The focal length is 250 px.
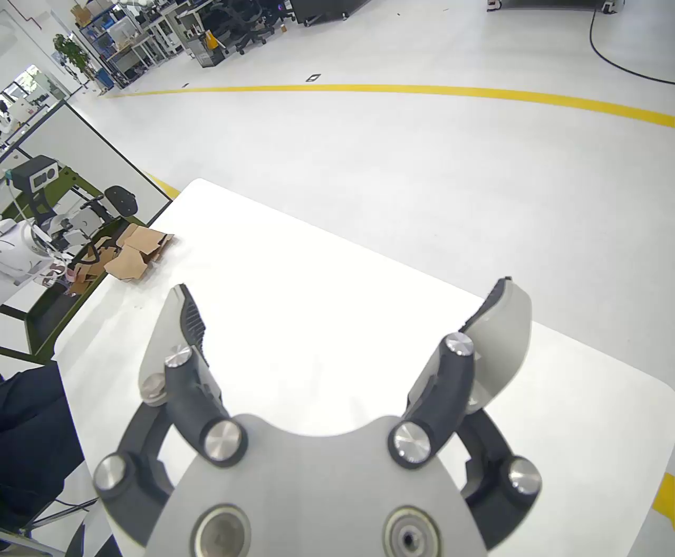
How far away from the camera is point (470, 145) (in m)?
1.265

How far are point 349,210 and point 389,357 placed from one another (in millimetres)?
1074

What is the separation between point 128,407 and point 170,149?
8.911 feet

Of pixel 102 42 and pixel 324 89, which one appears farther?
pixel 102 42

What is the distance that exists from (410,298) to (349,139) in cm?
153.0

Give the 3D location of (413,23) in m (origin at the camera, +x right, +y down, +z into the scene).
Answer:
(0.801, -2.267, 2.186)

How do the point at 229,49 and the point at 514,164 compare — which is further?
the point at 229,49

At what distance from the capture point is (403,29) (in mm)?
2185

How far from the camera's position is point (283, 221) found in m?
0.510

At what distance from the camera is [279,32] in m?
3.203

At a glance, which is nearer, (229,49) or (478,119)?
(478,119)

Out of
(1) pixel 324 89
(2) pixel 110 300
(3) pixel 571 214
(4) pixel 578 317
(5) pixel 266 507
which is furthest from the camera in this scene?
(1) pixel 324 89

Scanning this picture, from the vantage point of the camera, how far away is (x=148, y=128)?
2.917 m

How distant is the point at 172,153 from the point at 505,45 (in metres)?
2.893

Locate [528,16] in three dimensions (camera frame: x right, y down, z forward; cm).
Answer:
(161.3, -200.6, 174.5)

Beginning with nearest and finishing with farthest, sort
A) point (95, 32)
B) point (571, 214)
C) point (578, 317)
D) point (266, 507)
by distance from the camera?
point (266, 507)
point (578, 317)
point (571, 214)
point (95, 32)

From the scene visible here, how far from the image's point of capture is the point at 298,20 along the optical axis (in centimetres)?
287.2

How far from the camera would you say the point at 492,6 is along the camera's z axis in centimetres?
196.5

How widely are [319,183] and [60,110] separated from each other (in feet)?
4.563

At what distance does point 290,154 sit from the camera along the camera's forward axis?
5.657 ft

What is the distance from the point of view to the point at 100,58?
404.1cm

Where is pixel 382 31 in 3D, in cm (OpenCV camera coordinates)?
(53.1, -227.0, 228.7)

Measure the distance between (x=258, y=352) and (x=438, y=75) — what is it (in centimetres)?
213.6
